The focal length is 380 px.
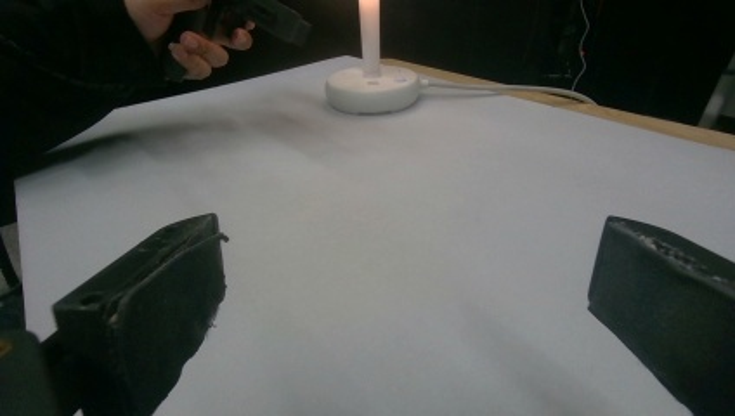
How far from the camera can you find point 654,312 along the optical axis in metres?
0.075

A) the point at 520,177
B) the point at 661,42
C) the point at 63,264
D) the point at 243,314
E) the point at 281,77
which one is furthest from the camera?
the point at 661,42

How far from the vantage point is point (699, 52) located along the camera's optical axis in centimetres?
139.1

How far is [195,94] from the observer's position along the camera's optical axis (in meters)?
0.536

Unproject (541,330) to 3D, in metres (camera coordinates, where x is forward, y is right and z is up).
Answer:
(0.187, 0.087, -0.061)

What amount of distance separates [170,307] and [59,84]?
36.6 cm

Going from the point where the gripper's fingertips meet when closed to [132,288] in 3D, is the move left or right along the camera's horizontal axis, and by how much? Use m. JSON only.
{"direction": "left", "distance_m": 0.046}

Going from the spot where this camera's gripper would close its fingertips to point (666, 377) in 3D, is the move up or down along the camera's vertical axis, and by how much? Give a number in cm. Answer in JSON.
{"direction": "down", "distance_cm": 2.6}

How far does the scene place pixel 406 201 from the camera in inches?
11.33

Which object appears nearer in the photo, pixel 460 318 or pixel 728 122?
pixel 460 318

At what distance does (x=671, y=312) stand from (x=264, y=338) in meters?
0.168

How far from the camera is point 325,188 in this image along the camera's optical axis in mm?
309

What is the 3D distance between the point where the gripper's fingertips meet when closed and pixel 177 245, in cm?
6.0

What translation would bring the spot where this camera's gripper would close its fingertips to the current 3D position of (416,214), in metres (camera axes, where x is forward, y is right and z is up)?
(0.162, 0.027, 0.002)

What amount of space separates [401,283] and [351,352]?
0.053 m

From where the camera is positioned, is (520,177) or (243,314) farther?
(520,177)

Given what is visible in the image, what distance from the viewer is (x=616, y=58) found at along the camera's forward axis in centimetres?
156.3

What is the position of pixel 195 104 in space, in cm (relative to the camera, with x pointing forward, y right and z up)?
(49.8, -22.8, 13.6)

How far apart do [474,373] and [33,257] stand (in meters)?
0.288

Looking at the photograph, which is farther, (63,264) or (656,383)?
(63,264)

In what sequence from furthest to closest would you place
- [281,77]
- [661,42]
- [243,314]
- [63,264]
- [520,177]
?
[661,42]
[281,77]
[520,177]
[63,264]
[243,314]

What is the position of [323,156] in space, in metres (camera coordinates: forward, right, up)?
(0.357, -0.041, 0.048)

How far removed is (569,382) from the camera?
0.164 metres

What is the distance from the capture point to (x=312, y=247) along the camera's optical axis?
249 mm

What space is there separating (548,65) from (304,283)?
5.989 feet

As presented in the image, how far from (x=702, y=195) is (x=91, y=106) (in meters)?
0.518

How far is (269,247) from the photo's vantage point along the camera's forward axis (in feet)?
0.822
